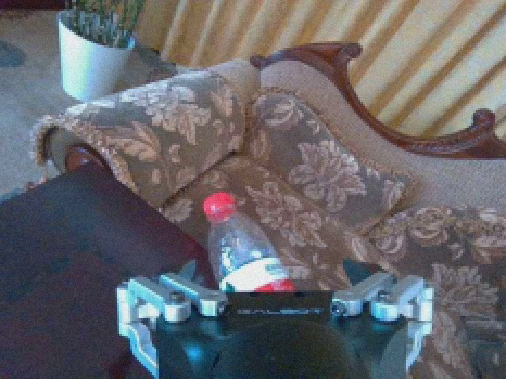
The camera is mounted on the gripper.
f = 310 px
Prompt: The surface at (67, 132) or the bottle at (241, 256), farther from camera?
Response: The surface at (67, 132).

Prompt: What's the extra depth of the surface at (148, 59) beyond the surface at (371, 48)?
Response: Approx. 528 millimetres.

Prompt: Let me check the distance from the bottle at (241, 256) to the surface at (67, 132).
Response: Approx. 611 millimetres.

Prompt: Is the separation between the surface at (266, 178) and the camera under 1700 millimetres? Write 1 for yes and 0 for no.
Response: 1

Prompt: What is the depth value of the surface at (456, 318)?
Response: Approx. 1151 millimetres.

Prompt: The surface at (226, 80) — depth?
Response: Approx. 1137 millimetres.

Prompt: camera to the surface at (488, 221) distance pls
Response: Approx. 1088 millimetres.

